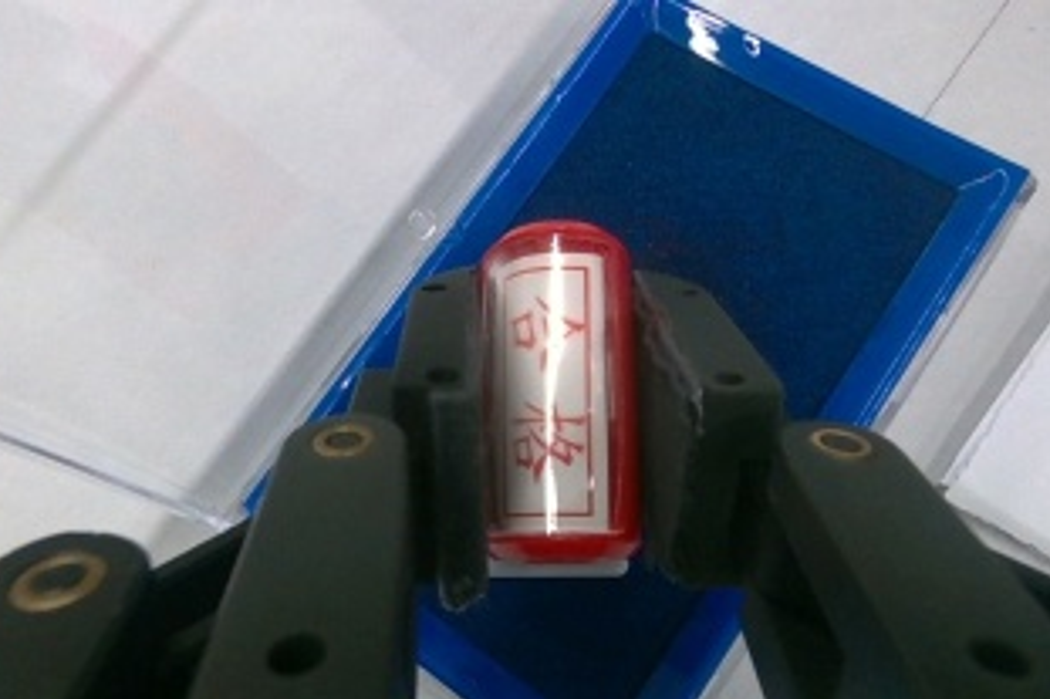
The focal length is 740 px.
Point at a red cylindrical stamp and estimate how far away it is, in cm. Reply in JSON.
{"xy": [558, 390], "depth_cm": 10.2}
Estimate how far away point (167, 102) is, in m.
0.172
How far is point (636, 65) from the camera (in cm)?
14.4
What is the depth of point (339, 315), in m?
0.156
